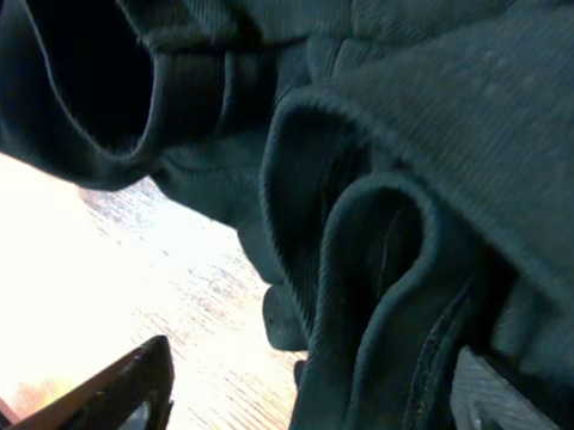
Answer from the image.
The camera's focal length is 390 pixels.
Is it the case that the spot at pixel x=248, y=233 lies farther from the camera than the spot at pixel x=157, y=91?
Yes.

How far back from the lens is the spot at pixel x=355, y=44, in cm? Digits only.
7.9

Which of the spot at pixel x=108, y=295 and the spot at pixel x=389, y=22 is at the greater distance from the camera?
spot at pixel x=108, y=295

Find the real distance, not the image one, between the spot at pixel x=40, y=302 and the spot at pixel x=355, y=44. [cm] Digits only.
27.4

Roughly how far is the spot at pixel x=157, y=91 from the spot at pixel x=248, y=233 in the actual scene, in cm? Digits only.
6.8

